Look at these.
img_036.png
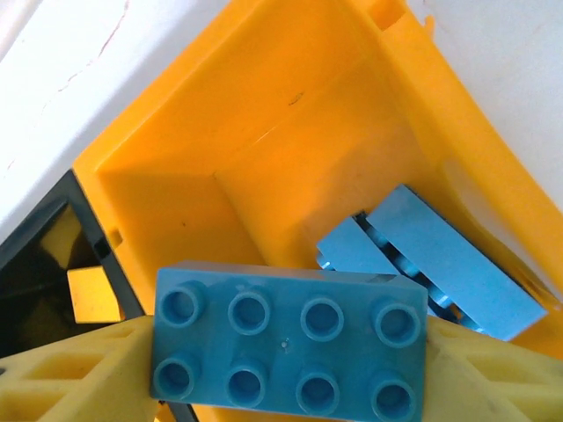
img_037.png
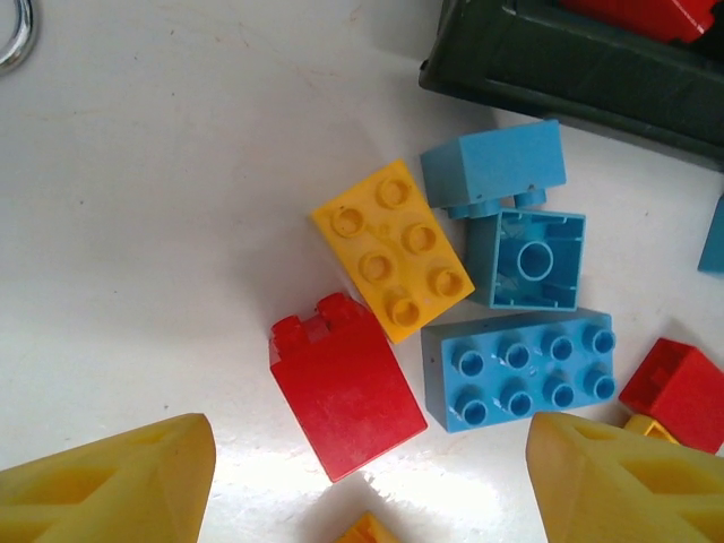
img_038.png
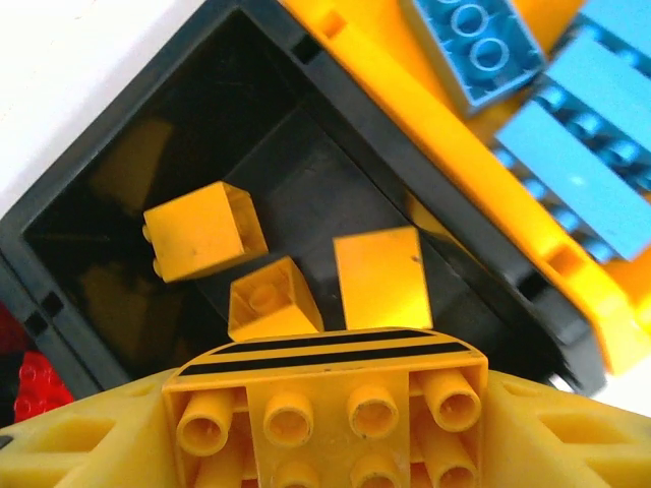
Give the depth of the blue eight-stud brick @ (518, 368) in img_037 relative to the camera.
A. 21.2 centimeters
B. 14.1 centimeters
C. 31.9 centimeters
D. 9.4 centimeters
B

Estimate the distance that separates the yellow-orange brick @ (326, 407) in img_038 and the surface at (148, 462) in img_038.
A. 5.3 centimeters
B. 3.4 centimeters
B

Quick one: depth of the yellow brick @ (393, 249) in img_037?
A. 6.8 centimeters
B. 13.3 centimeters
B

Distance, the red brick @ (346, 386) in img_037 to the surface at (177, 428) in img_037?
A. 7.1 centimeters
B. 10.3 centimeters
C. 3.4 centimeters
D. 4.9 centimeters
D

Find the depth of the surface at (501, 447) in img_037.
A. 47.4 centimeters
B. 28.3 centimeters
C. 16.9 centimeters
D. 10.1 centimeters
C

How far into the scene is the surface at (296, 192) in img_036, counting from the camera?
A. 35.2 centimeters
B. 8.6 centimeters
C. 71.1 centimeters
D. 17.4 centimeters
D

